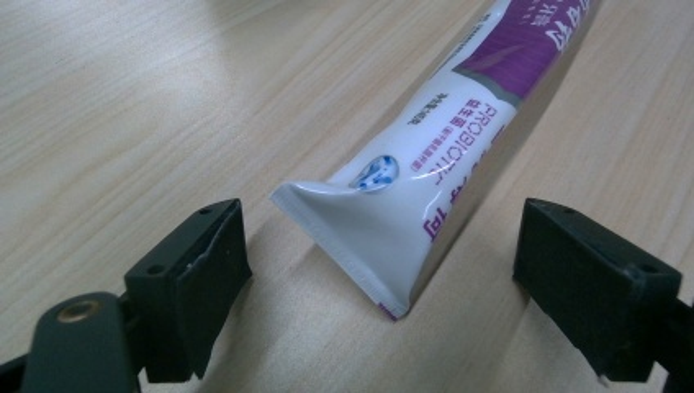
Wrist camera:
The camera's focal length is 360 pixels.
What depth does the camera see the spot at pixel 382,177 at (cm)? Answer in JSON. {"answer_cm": 9}
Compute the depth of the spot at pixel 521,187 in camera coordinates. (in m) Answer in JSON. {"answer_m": 0.11}
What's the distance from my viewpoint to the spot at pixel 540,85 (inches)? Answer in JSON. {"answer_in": 5}
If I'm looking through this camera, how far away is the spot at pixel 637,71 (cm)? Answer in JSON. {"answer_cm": 14}
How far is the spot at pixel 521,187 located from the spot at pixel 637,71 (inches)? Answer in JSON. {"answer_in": 3}
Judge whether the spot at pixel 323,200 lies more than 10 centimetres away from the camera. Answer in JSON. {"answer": false}
